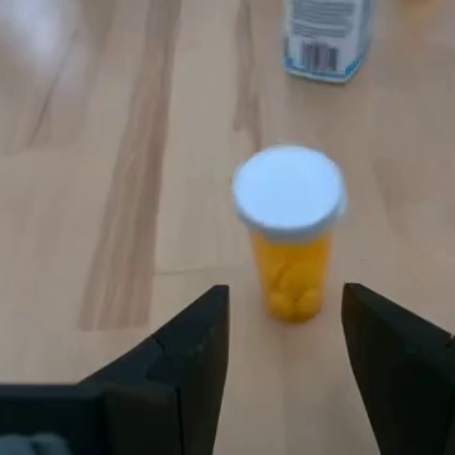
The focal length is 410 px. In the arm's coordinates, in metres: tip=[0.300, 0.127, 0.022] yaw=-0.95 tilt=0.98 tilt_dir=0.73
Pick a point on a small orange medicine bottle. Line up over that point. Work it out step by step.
Small orange medicine bottle: pixel (290, 197)
Spot straight below the gripper: (292, 346)
Error right in the image: about 0.004 m
Error up in the image: about 0.017 m
Image right, in the arm's axes = (cos(yaw), sin(yaw)) = (cos(-0.95), sin(-0.95)) = (0.582, -0.813)
Image up, in the arm's axes = (-sin(yaw), cos(yaw)) = (0.813, 0.582)
Move = error right * image right + error up * image up = 0.004 * (0.582, -0.813) + 0.017 * (0.813, 0.582) = (0.016, 0.007) m
Goal = tip + move = (0.300, 0.127) + (0.016, 0.007) = (0.316, 0.134) m
Distance to move = sqrt(0.016^2 + 0.007^2) = 0.017 m
Lined up before moving (within 0.02 m)? 0.017 < 0.02, so yes
